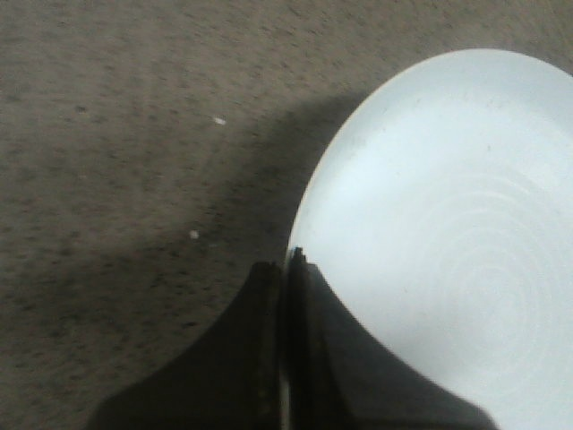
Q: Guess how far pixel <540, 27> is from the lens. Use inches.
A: 12.8 in
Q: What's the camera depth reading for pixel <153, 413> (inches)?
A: 2.2 in
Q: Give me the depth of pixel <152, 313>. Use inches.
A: 7.4 in
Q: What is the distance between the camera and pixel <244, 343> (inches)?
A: 3.1 in
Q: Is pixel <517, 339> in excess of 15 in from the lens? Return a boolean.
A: False
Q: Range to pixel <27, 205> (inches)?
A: 7.2 in
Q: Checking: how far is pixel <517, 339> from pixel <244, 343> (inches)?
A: 5.9 in
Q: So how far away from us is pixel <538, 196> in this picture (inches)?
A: 7.7 in
